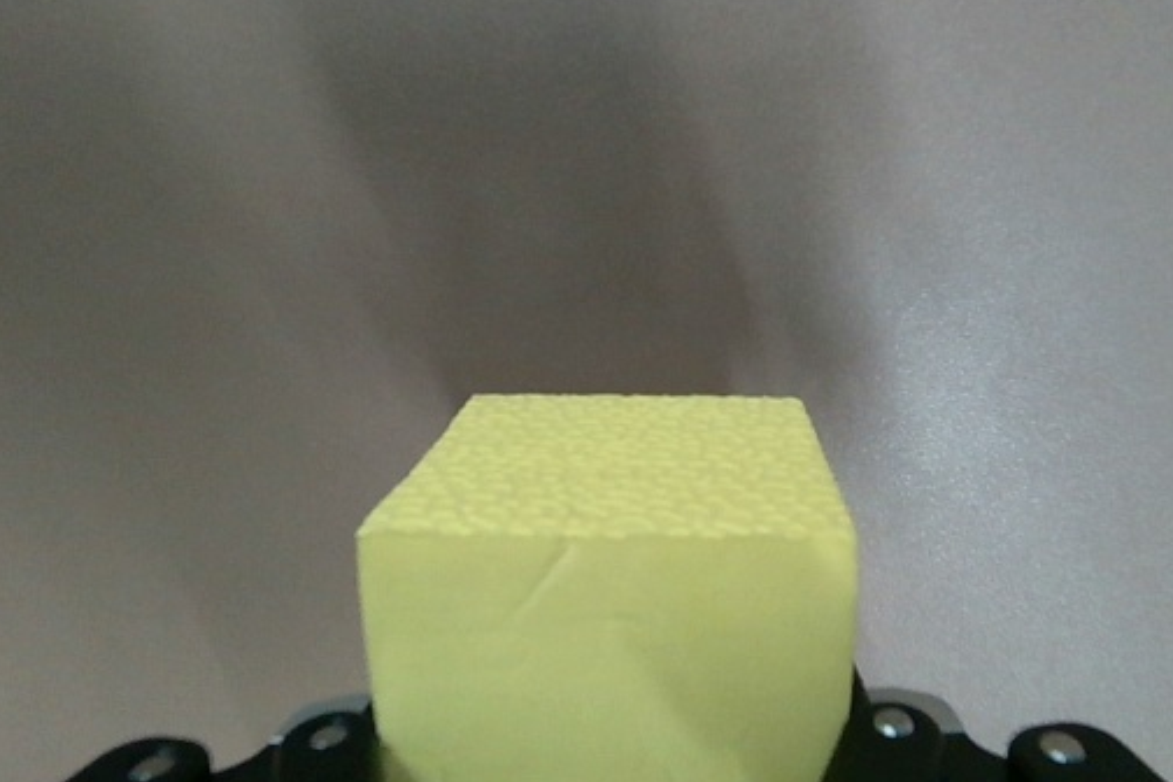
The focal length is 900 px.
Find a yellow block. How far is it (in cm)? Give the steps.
Location: (608, 580)
Opposite edges: (366, 628), (852, 628)
Size in the image = 852 - 366 = 486 px
True size ≈ 5.9 cm
Distance from the camera = focal length · true size / size in the image = 900 · 5.9 / 486 = 10.9 cm
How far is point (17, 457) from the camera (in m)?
0.237
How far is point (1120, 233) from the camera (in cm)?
20.5
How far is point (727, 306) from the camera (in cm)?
21.6
